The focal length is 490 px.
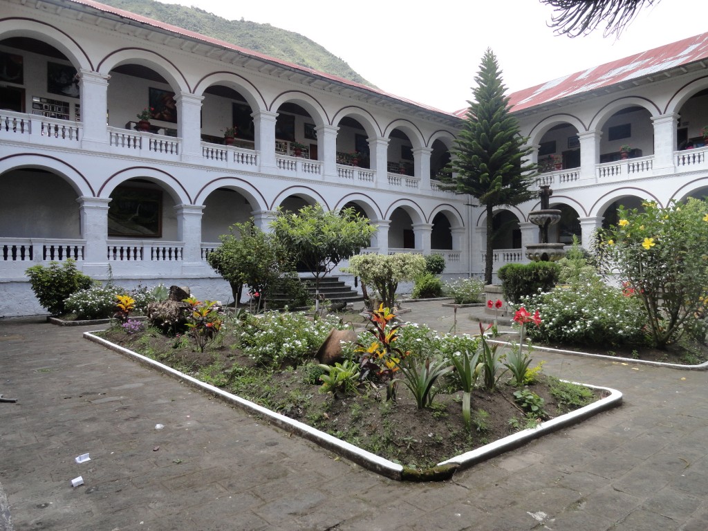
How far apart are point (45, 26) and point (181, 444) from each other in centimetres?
1402

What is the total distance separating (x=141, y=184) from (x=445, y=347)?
1486 centimetres

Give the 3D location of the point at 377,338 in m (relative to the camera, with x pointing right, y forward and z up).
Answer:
(0.23, 4.70, -0.70)

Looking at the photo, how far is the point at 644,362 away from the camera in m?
6.61

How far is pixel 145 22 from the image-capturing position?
14.5 meters

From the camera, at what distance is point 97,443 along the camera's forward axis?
3.80 meters

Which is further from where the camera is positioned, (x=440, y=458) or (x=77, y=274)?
(x=77, y=274)

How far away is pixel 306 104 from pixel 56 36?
8.19m

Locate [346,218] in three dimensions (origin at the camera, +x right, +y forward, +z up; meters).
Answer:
(-0.18, 12.28, 1.18)

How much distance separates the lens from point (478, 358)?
4660 millimetres

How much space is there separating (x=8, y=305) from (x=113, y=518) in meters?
12.2

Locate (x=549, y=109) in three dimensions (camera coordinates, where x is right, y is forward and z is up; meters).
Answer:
(8.23, 20.75, 6.57)

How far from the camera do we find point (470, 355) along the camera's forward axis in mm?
4902

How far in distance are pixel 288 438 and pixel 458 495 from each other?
1495mm

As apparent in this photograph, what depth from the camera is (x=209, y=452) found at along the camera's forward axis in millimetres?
3613

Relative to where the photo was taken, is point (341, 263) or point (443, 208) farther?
point (443, 208)

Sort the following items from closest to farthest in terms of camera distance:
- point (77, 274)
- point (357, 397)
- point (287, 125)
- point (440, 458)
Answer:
point (440, 458) < point (357, 397) < point (77, 274) < point (287, 125)

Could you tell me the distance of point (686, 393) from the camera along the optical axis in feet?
17.1

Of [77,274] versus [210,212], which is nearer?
[77,274]

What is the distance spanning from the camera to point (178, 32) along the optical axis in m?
15.0

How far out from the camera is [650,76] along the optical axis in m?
17.0

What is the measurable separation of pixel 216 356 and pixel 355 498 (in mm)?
3805

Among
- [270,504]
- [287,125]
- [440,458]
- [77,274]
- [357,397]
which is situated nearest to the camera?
[270,504]
